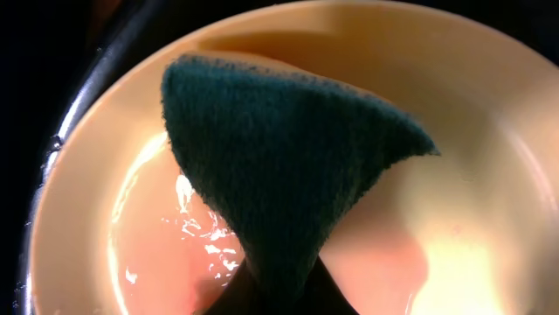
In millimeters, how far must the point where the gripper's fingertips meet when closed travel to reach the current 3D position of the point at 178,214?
37

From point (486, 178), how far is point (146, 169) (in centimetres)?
10.9

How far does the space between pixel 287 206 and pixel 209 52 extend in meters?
0.044

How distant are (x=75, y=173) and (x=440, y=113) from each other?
0.111 m

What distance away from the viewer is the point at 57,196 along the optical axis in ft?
0.283

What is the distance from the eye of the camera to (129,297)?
0.102 metres

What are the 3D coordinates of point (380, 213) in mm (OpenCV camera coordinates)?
(33, 19, 94)

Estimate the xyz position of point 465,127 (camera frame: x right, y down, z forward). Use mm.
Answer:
(55, -9, 84)

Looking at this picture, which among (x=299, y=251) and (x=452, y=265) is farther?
(x=452, y=265)

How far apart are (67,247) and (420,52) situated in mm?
121

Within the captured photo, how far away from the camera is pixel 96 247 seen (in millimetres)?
95

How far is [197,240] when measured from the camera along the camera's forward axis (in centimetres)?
9.6

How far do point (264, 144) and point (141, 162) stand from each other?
0.047 m

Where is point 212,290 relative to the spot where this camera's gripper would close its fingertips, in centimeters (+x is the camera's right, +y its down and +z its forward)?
(-2.3, 1.3, 0.4)

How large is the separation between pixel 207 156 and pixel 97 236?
0.181ft

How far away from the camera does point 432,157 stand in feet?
0.288

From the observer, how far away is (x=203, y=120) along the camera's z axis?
0.232 ft

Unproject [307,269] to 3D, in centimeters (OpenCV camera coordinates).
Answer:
(0.7, 2.8, 7.2)

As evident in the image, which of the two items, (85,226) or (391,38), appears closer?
(391,38)

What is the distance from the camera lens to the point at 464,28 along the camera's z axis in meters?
0.068

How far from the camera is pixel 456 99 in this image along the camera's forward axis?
0.080m

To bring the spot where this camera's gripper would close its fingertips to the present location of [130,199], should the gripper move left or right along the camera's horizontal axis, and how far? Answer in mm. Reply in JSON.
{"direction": "left", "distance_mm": 49}

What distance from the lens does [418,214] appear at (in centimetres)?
9.5
